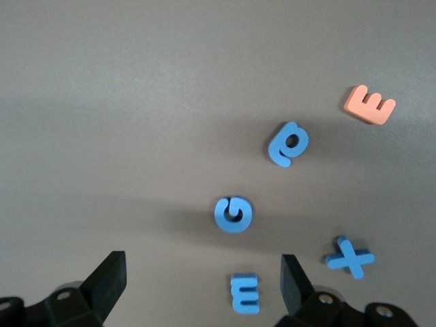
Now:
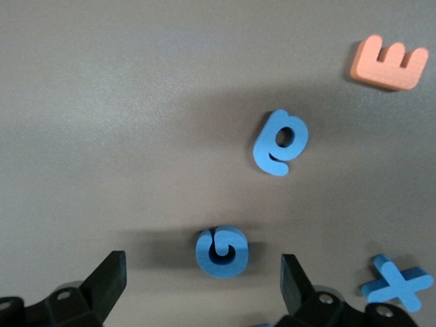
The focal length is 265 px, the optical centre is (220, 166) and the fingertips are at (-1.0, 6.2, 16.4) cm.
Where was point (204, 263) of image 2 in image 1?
[219, 219]
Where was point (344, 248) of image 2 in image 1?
[318, 226]
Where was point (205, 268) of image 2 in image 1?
[219, 222]
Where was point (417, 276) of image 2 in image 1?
[364, 254]
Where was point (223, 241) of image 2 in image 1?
[235, 205]
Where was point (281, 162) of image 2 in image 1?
[286, 157]
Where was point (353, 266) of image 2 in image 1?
[322, 241]
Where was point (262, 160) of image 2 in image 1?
[274, 153]
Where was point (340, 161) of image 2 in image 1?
[327, 164]
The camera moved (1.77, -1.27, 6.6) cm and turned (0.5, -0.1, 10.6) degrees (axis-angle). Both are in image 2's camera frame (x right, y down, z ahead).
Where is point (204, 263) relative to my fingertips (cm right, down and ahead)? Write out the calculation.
Same point in image 1: (219, 219)
Lens distortion: small
Without the rotation = (219, 219) rotated by (-0.5, 0.1, -10.6) degrees = (229, 221)
Parallax in y = 221 - 263 = -42 px
Pixels from centre = 221 - 166 = 55 px
Depth = (focal length * move down - pixels from centre * move ahead) / parallax = (265 * (-1.27) - 55 * 6.6) / (-42) = (-336.55 - 363) / (-42) = -699.55 / (-42) = 16.7 cm
Right of the camera = (x - centre x) * depth / focal length = (204 - 220) * 16.7 / 265 = -1.0 cm
Down from the camera = (y - centre y) * depth / focal length = (263 - 166) * 16.7 / 265 = 6.1 cm
From the fingertips = (right, down, depth) - fingertips = (-1.0, 6.1, 16.7) - (-1.0, 6.2, 16.4) = (0.0, -0.1, 0.3) cm
Between the fingers? yes
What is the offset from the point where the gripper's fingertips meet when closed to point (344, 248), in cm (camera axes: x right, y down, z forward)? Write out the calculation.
Same point in image 1: (318, 226)
Lens distortion: small
Without the rotation = (318, 226) rotated by (-0.5, 0.1, -10.6) degrees = (328, 209)
Parallax in y = 209 - 248 = -39 px
Pixels from centre = 209 - 166 = 43 px
Depth = (focal length * move down - pixels from centre * move ahead) / parallax = (265 * (-1.27) - 43 * 6.6) / (-39) = (-336.55 - 283.8) / (-39) = -620.35 / (-39) = 15.9 cm
Right of the camera = (x - centre x) * depth / focal length = (344 - 220) * 15.9 / 265 = 7.4 cm
Down from the camera = (y - centre y) * depth / focal length = (248 - 166) * 15.9 / 265 = 4.9 cm
From the fingertips = (right, down, depth) - fingertips = (7.4, 4.9, 15.9) - (-1.0, 6.2, 16.4) = (8.4, -1.3, -0.5) cm
Between the fingers? no
